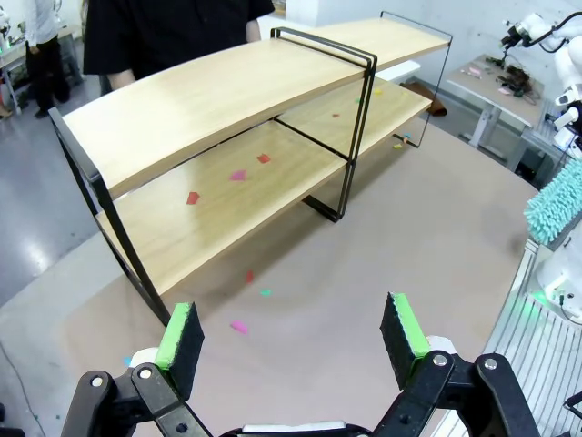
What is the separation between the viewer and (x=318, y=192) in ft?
2.501

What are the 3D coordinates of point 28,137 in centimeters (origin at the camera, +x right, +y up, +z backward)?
(-235.7, 77.6, -222.6)

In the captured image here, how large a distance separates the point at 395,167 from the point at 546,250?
0.605 metres

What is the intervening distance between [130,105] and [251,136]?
303mm

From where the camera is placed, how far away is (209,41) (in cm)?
73.1

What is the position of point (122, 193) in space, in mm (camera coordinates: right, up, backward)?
(-150, 27, -267)

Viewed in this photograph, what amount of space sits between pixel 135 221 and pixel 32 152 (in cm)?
255.5

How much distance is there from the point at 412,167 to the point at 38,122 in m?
3.239

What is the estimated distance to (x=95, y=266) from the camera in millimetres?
1427

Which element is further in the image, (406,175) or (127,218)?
(406,175)

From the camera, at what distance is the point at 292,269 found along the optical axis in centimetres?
61.9

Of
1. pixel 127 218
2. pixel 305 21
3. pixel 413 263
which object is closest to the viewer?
pixel 127 218

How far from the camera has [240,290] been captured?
582 millimetres

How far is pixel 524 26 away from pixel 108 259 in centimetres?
247.6

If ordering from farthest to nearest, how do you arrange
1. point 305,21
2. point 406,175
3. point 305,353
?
point 305,21, point 406,175, point 305,353

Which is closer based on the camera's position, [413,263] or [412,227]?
[413,263]

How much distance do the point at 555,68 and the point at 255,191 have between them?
331.7 cm

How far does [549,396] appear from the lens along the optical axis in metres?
0.547

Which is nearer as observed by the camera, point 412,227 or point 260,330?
point 260,330

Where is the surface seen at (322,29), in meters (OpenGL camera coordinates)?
(0.064, 0.391, -0.587)

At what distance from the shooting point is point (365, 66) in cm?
44.9

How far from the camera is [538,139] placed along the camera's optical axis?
1.422 metres

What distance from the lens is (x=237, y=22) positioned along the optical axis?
75.6 centimetres
